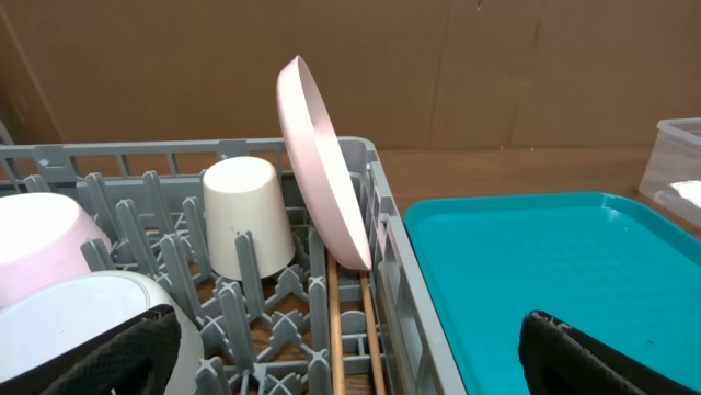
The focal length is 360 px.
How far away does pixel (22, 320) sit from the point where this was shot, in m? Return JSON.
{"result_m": 0.18}

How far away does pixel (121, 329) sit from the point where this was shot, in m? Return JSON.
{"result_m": 0.08}

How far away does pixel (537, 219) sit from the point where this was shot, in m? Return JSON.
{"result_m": 0.43}

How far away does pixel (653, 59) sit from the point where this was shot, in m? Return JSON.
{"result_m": 0.57}

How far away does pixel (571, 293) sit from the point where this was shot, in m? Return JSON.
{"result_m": 0.33}

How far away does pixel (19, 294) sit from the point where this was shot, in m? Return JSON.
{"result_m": 0.24}

